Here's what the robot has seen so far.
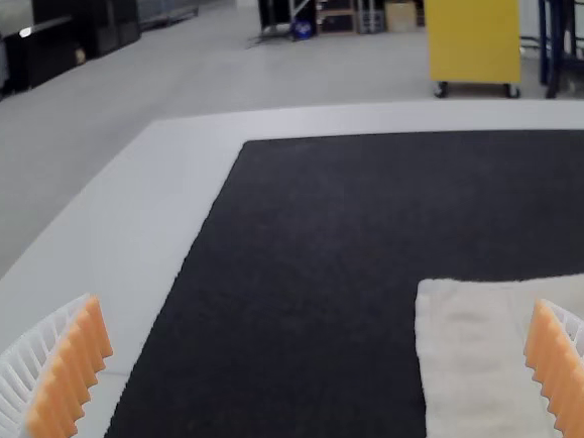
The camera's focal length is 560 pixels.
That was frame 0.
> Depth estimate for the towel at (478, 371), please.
Approx. 0.37 m.
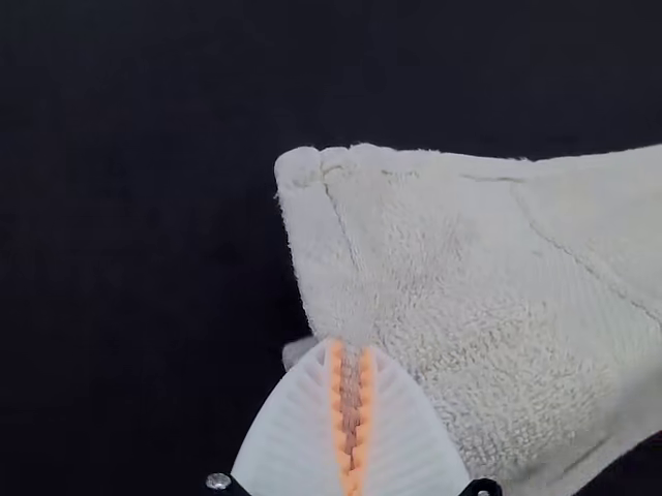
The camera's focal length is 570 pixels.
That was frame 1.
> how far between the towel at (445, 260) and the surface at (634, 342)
Approx. 0.06 m.
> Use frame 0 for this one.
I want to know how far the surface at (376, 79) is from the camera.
Approx. 4.45 m.
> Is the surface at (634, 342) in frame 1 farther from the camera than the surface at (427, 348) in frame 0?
No.
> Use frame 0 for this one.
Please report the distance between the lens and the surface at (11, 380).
Approx. 0.09 m.
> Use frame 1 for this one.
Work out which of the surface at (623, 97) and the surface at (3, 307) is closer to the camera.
The surface at (3, 307).
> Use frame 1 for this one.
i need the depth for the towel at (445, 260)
Approx. 0.15 m.
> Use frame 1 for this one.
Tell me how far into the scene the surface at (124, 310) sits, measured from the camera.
Approx. 0.18 m.
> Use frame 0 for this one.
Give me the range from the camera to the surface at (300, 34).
Approx. 6.78 m.
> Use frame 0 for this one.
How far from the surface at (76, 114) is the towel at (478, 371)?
Approx. 4.78 m.
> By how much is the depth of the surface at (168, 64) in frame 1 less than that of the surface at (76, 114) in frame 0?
4.33 m.
